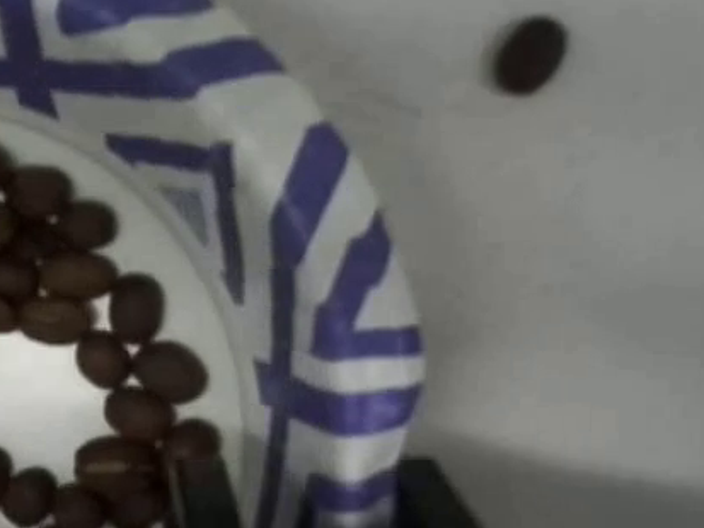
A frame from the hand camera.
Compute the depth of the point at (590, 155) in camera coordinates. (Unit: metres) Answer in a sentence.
Measured from the camera, the point at (590, 155) is 0.191 m away.
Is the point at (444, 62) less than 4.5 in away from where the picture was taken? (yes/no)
No
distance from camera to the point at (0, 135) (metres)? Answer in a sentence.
From where the picture was taken, the point at (0, 135) is about 0.183 m away.
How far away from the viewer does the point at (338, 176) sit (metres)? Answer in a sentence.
From where the picture was taken, the point at (338, 176) is about 0.159 m away.
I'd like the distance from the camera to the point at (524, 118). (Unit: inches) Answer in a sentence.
From the viewpoint of this photo, the point at (524, 118) is 7.5 in away.
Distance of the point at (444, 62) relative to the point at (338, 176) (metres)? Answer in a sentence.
As the crow flies, the point at (338, 176) to the point at (444, 62) is 0.037 m.
